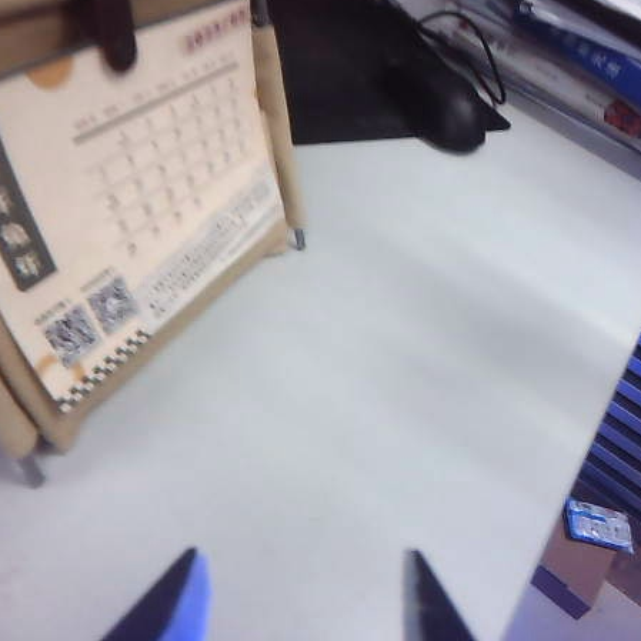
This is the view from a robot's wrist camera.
Depth estimate for the page at <113, 229>, please. Answer in cm. Answer in a sentence.
=> I'd estimate 25.3 cm.
Which way, and how far, should the hand shift sideways to be centered on the page at <113, 229>? Answer in cm. Tell me briefly.
=> Around 9.1 cm to the left.
